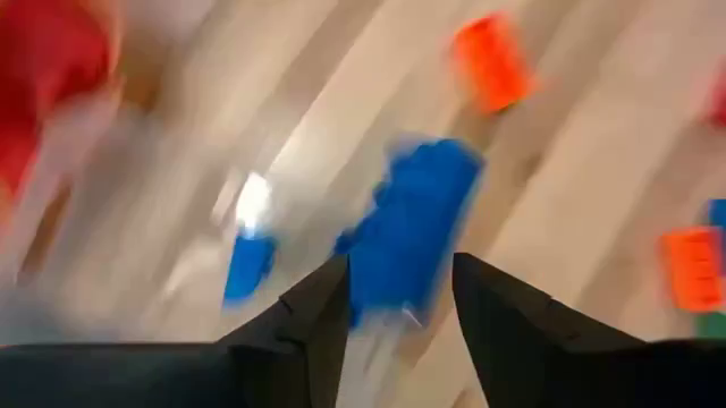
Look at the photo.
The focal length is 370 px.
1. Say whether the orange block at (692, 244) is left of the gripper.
nope
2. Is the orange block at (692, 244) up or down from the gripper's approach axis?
To aim directly at the orange block at (692, 244), the end effector must shift, in its own frame, down.
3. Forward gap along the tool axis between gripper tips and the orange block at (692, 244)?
In the pointing direction, the distance still to close between the jaws and the orange block at (692, 244) is 16.9 cm.
